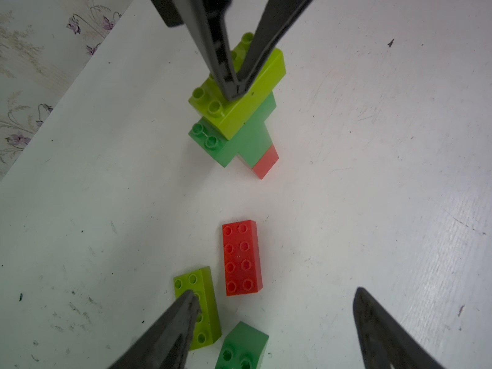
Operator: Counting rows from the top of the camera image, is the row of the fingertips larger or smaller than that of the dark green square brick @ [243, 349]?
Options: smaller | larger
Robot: smaller
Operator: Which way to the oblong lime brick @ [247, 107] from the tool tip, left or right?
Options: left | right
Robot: left
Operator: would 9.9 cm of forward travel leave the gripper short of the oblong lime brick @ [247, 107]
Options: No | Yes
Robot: No
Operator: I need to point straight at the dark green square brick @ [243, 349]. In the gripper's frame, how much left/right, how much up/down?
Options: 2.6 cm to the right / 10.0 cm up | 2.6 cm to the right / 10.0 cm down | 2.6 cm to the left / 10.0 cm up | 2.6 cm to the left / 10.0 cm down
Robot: 2.6 cm to the left / 10.0 cm down
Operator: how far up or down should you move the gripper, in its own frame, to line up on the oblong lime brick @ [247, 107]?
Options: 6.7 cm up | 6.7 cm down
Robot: 6.7 cm up
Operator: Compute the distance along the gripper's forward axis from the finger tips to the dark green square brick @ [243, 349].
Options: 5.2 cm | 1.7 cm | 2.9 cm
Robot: 2.9 cm
